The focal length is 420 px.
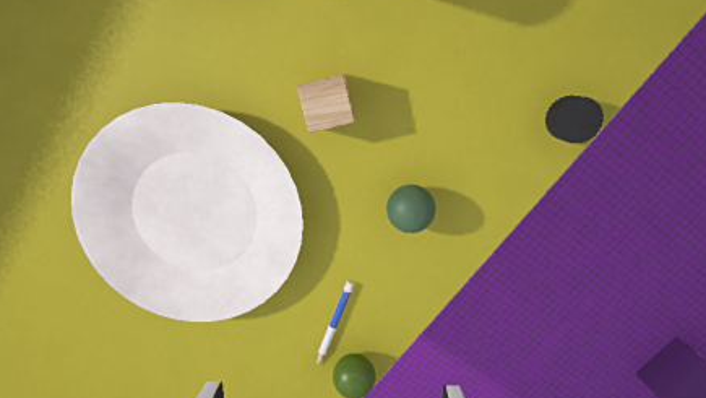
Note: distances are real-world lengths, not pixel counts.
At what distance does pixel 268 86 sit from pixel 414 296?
0.224 meters

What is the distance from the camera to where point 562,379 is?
1.432 metres

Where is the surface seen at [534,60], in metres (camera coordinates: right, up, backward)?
(0.140, 0.107, -0.329)

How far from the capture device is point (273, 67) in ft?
1.089

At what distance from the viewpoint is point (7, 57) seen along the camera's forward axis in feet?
1.087

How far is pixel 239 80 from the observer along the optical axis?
33.5cm

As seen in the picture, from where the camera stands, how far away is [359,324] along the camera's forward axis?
399 mm

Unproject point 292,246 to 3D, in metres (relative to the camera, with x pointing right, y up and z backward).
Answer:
(-0.051, -0.040, -0.355)

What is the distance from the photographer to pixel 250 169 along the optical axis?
13.66 inches

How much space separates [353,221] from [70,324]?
290 millimetres

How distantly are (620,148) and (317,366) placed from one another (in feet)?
3.801

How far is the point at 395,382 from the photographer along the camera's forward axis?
56.85 inches

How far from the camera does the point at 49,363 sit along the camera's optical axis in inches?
16.37
